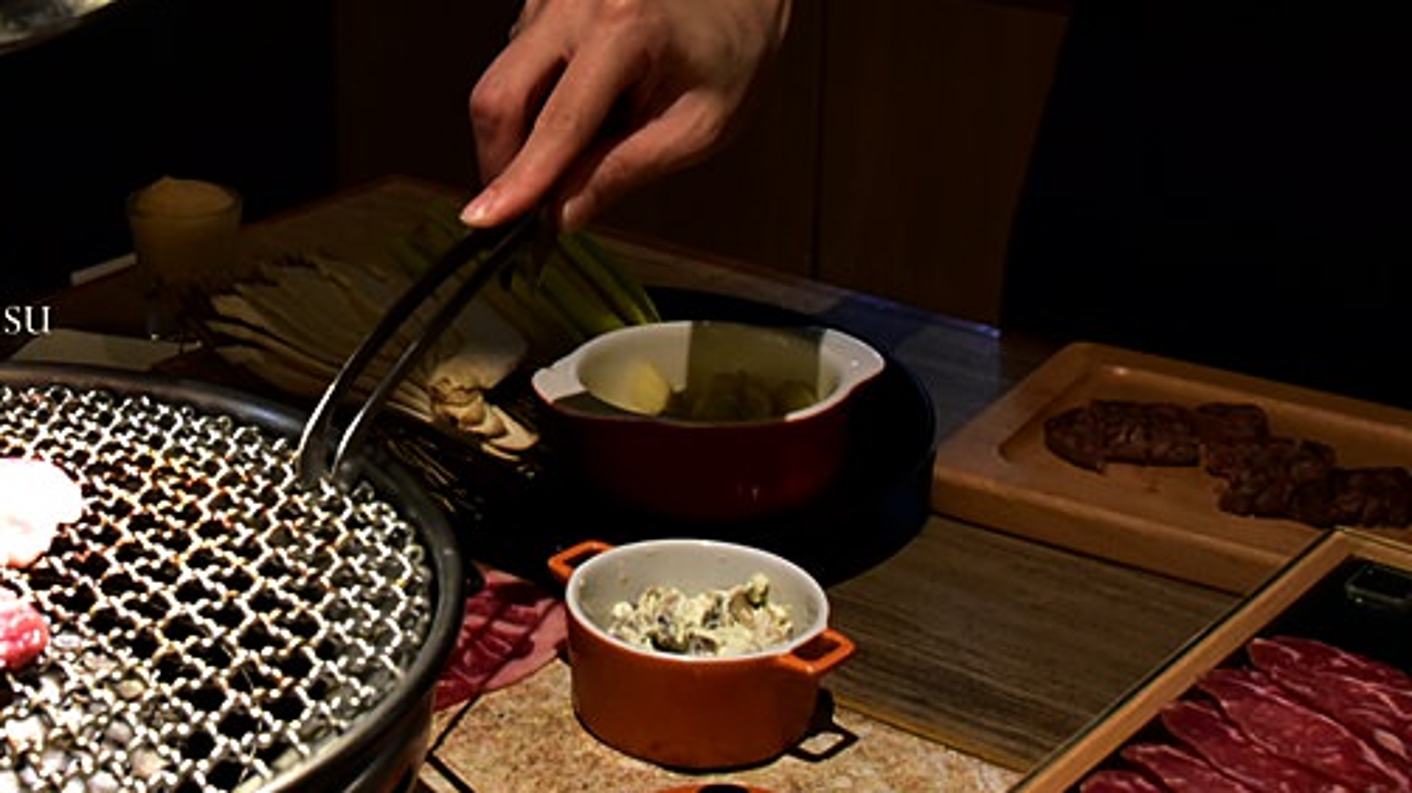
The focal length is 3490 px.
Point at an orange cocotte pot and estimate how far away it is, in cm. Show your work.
Pixel: (693, 684)
Edge pixels: (569, 614), (817, 701)
Apparent size = sqrt((817 - 569)^2 + (701 - 614)^2) = 263 px
Real size: about 8.9 cm
Distance from the camera = focal length * real size / apparent size = 3490 * 8.9 / 263 = 118.1 cm
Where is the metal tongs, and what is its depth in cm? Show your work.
Pixel: (392, 324)
Edge pixels: (296, 476), (535, 212)
Apparent size = sqrt((535 - 296)^2 + (476 - 212)^2) = 356 px
Real size: about 11.8 cm
Distance from the camera = focal length * real size / apparent size = 3490 * 11.8 / 356 = 115.7 cm
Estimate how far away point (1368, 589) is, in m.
1.199
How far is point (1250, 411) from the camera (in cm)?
143.2
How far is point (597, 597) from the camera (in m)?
1.235
